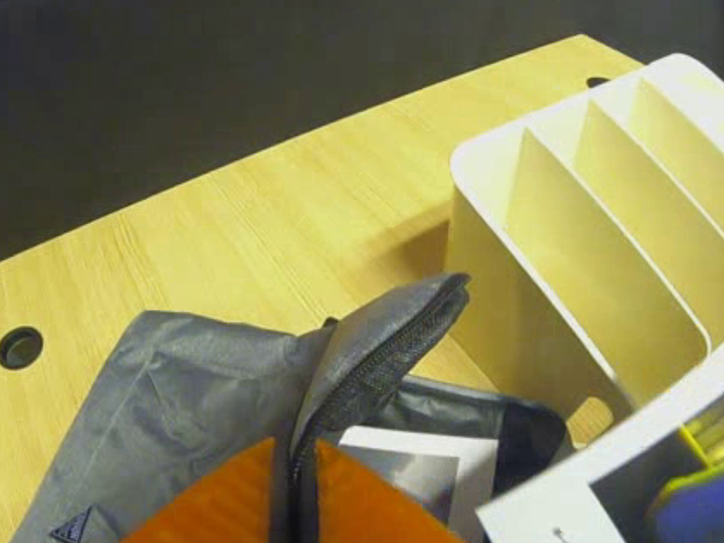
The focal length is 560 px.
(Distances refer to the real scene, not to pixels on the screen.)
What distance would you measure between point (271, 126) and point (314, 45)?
12.8 cm

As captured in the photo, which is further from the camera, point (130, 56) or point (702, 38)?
point (702, 38)

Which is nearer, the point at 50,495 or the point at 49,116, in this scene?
the point at 50,495

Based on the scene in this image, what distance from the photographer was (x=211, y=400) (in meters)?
0.433

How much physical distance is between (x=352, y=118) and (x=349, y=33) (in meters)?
0.155

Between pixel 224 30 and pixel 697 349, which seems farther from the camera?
pixel 224 30

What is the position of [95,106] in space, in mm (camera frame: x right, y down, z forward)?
(-258, -183, 470)

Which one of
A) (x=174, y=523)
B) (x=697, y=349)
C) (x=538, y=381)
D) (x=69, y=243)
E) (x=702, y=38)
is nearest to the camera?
(x=174, y=523)

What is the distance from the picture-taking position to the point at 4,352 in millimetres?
488

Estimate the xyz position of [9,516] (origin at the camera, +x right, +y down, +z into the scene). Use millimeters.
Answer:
(-299, 259, 372)

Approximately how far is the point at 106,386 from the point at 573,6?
940mm

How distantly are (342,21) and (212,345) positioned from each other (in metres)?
0.425

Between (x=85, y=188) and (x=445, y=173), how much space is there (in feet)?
1.379

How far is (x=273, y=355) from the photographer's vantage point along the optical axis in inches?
18.45

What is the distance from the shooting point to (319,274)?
21.94 inches

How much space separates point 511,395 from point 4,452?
1.528ft

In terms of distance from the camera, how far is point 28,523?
1.098ft

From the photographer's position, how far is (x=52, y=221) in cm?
55.4

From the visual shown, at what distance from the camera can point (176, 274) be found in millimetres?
558

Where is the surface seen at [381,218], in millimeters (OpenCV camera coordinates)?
(23, -66, 605)

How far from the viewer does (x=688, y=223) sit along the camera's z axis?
396 millimetres

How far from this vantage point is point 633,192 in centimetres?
44.5

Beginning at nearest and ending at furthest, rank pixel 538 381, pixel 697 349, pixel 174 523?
pixel 174 523, pixel 697 349, pixel 538 381
